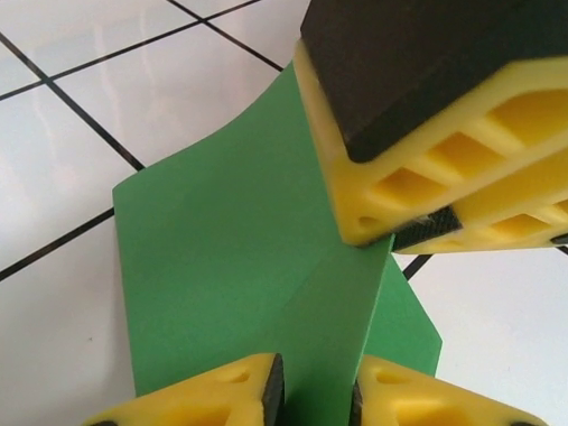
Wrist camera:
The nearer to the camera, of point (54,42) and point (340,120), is point (340,120).
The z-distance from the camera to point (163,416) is 7 cm.
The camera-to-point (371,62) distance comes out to 6 cm.
